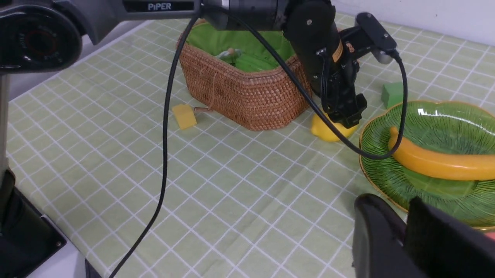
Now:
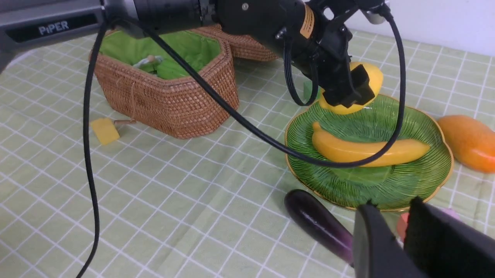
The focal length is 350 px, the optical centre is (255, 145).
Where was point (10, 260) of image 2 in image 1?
[93, 224]
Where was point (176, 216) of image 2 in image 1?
[244, 203]
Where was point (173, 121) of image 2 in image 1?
[249, 112]
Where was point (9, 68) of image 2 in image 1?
[102, 51]
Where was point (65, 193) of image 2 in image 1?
[145, 169]
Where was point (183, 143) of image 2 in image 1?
[254, 135]
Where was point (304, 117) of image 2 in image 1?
[381, 121]
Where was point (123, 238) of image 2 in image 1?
[194, 218]
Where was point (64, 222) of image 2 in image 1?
[142, 195]
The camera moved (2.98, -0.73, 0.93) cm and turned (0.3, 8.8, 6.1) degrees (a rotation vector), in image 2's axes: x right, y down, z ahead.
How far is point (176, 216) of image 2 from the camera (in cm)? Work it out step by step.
In image 1: (244, 203)
Lens distortion: small
Corrected for the turn = (244, 203) rotated by (-0.3, -8.8, -6.1) degrees = (196, 210)
Shift in x = 196 - 176 = 20 px
Pixels from centre = 196 - 255 = -59 px
Depth = (focal length * move right - pixels from centre * move ahead) / shift = (350 * 2.98 - (-59) * 0.93) / 20 = (1043 - (-54.87)) / 20 = 1097.87 / 20 = 54.9 cm
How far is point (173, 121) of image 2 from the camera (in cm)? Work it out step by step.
In image 1: (249, 112)
Lens distortion: small
Corrected for the turn = (249, 112) rotated by (-0.3, -8.8, -6.1) degrees = (191, 117)
Shift in x = 191 - 173 = 18 px
Pixels from centre = 191 - 255 = -64 px
Depth = (focal length * move right - pixels from centre * move ahead) / shift = (350 * 2.98 - (-64) * 0.93) / 18 = (1043 - (-59.52)) / 18 = 1102.52 / 18 = 61.3 cm
